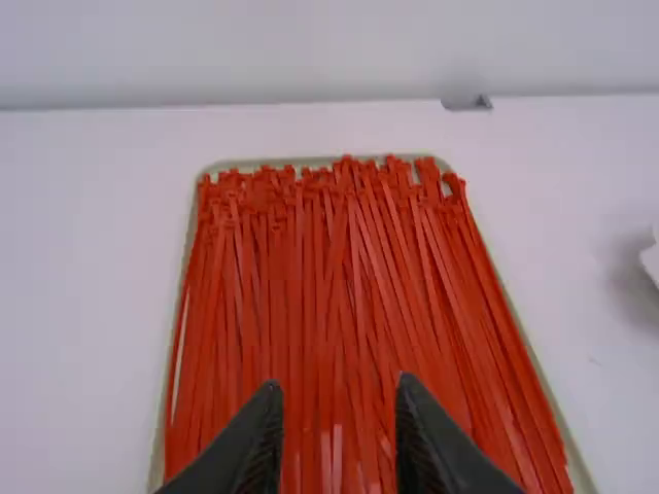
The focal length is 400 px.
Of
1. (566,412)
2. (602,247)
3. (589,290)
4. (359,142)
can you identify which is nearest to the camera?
(566,412)

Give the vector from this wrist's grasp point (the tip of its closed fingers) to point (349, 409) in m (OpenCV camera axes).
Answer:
(0.007, 0.069, 0.168)

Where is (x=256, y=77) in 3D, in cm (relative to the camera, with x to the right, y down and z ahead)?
(-10.3, -21.9, 50.5)

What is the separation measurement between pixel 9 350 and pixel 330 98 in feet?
1.429

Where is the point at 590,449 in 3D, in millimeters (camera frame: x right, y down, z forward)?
(166, 131, 262)

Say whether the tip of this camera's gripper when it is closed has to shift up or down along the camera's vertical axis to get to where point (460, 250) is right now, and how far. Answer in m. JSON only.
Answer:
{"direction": "up", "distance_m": 0.035}

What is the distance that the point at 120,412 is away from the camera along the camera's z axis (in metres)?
0.261

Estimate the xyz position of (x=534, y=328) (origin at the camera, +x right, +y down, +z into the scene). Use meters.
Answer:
(0.156, 0.062, 0.317)

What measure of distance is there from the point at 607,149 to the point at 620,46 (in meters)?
0.172

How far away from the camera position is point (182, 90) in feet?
1.653

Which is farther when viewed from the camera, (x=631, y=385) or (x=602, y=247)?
(x=602, y=247)

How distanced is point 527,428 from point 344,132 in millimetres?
354

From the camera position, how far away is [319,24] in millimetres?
466

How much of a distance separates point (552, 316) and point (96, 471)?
0.340m

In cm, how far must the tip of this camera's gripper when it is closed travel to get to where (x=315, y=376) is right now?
18.9

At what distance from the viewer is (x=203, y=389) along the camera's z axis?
26.5cm

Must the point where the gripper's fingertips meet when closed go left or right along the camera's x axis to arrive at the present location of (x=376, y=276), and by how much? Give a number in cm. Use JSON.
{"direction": "right", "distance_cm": 3.0}

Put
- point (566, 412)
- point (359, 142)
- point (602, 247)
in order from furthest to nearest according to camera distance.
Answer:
point (359, 142), point (602, 247), point (566, 412)

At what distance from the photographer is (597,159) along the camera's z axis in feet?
1.525

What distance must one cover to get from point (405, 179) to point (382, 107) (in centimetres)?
15.8

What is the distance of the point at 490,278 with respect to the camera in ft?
1.100

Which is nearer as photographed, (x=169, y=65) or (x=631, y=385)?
(x=631, y=385)

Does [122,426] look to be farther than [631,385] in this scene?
No

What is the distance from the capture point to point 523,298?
0.335m

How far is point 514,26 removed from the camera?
19.51 inches

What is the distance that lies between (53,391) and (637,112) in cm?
71.0

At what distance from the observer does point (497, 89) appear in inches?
21.97
